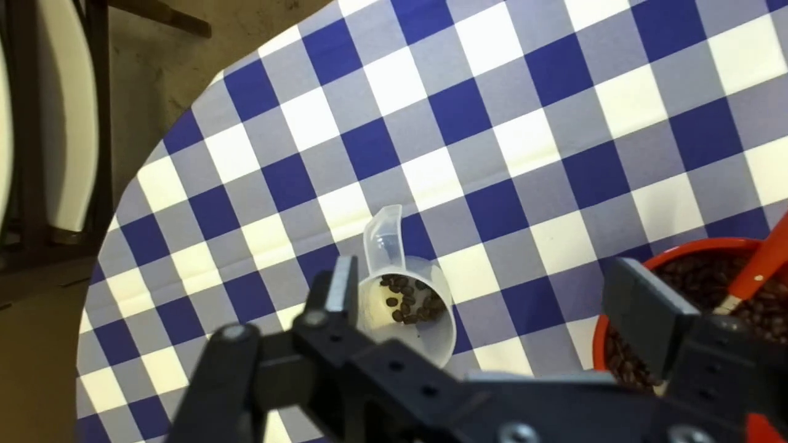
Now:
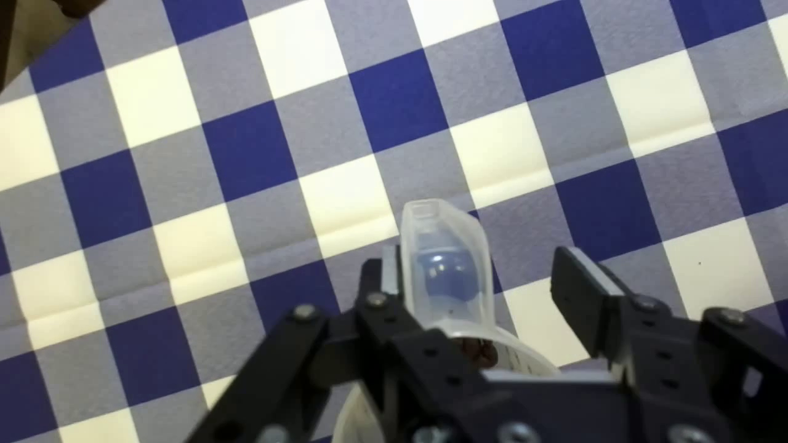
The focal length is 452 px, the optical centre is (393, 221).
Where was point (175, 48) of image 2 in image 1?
[241, 124]
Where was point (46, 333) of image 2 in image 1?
[193, 286]
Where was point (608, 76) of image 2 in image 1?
[494, 127]
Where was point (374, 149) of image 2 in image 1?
[358, 178]
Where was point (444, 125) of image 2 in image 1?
[398, 163]
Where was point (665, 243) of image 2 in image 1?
[531, 227]
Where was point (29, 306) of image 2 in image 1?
[182, 272]
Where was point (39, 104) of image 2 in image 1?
[171, 161]
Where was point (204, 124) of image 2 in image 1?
[262, 168]
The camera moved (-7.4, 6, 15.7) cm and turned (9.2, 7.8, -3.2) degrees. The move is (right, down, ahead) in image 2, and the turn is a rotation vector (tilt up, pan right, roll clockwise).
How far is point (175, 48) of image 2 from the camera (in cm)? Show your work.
Same point in image 1: (241, 124)
Lens distortion: small
Without the rotation = (241, 124) rotated by (-9.2, -7.8, 3.2) degrees = (177, 184)
Shift in y = 184 - 48 = 136 px
Pixels from centre = 184 - 221 = -37 px
Depth = (focal length × move down - pixels from centre × move ahead) / shift = (452 × 6 - (-37) × 15.7) / 136 = (2712 - (-580.9)) / 136 = 3292.9 / 136 = 24.2 cm
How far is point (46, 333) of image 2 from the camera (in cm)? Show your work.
Same point in image 1: (193, 286)
Lens distortion: small
Without the rotation = (193, 286) rotated by (-9.2, -7.8, 3.2) degrees = (99, 356)
Shift in x = 99 - 46 = 53 px
Pixels from centre = 99 - 393 = -294 px
Depth = (focal length × move right - pixels from centre × move ahead) / shift = (452 × (-7.4) - (-294) × 15.7) / 53 = (-3344.8 - (-4615.8)) / 53 = 1271 / 53 = 24.0 cm
